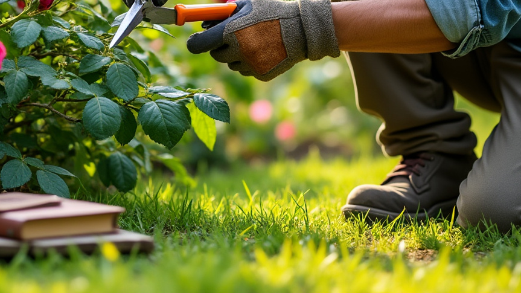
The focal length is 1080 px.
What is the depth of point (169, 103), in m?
1.492
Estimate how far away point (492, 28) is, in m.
1.501
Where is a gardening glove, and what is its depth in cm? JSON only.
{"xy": [270, 35], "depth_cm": 147.3}
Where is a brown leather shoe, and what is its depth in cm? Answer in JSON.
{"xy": [412, 189], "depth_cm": 169.4}
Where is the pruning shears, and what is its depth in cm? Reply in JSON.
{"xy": [166, 12], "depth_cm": 148.3}
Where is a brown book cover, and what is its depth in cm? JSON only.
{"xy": [26, 219], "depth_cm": 122.1}
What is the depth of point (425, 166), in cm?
173.1
